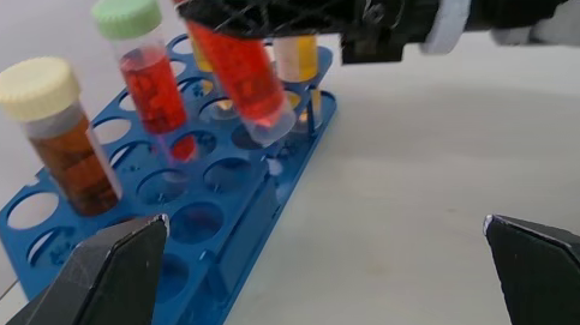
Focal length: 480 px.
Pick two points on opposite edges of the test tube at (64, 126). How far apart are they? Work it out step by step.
True size ≈ 7.9 cm
Edge pixels: (18, 63), (117, 200)
Size in the image = √((117 − 18)² + (200 − 63)²) = 169 px
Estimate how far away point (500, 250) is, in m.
0.097
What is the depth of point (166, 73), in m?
0.268
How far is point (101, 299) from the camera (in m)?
0.068
